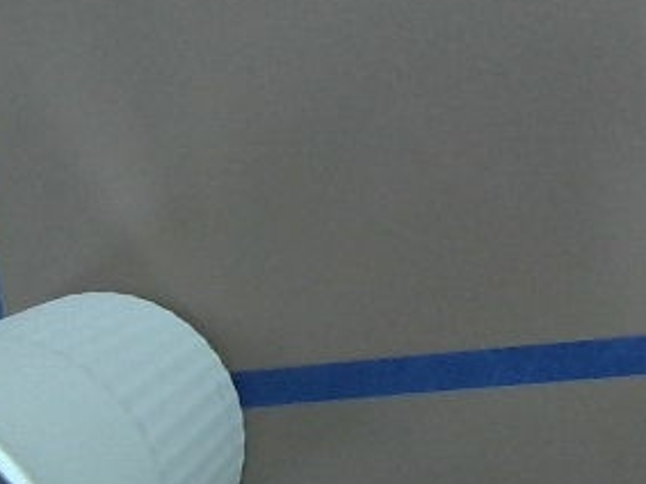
the depth at the spot at pixel x=569, y=42 (cm)? Round it. Spell it out. Answer: twenty-five centimetres
How far is the spot at pixel x=569, y=42 away from the spot at pixel x=215, y=183 (cm)? Round it. Spell it out. Answer: ten centimetres
Give me the direct distance from the spot at pixel x=448, y=430 to the spot at pixel x=501, y=204. Report lengths in cm. Round it. Spell it out. Answer: six centimetres
Distance of the spot at pixel x=215, y=183 from camera < 60 centimetres? Answer: yes
The spot at pixel x=471, y=204 is how far from the camera (cm)? Round it. Spell it out. Answer: twenty-six centimetres
How far does the camera sit from the spot at pixel x=119, y=373 (cm)? Round it. Spell it out. Answer: twenty-five centimetres
